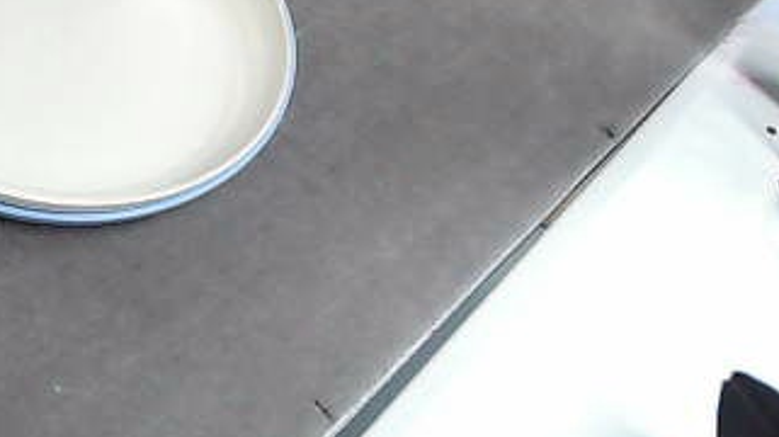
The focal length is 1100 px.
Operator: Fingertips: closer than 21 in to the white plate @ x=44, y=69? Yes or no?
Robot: Yes
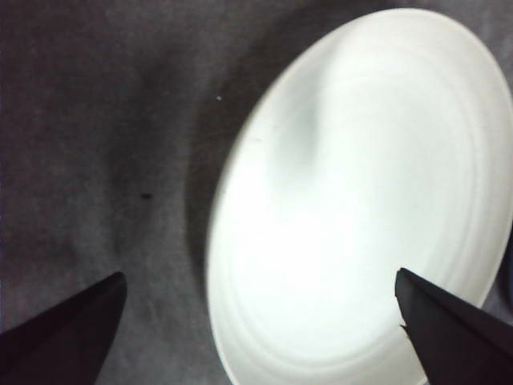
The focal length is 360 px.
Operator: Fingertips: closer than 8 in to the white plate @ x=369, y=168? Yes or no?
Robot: Yes
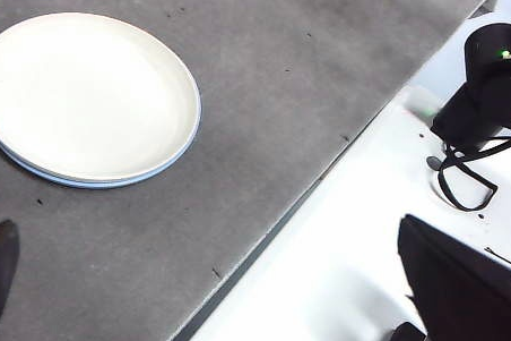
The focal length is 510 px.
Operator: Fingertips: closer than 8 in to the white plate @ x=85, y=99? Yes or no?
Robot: No
